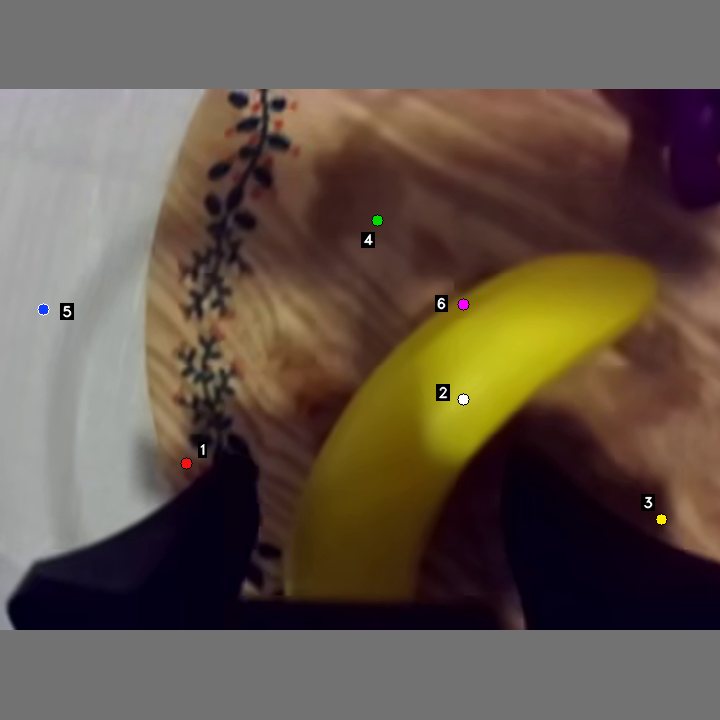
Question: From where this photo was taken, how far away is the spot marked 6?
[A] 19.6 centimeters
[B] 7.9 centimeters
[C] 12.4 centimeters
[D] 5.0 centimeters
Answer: C

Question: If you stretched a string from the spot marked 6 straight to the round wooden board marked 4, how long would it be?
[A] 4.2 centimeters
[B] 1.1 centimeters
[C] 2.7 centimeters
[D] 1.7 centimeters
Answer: A

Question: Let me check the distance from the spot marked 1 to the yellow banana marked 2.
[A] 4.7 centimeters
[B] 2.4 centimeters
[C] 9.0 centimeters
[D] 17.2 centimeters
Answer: C

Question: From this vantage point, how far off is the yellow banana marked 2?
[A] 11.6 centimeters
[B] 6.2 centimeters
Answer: A

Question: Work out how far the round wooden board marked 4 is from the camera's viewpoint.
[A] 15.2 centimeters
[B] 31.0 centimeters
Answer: A

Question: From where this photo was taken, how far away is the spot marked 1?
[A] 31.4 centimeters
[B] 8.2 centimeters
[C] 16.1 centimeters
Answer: C

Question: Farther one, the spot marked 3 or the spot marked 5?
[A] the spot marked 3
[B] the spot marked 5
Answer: B

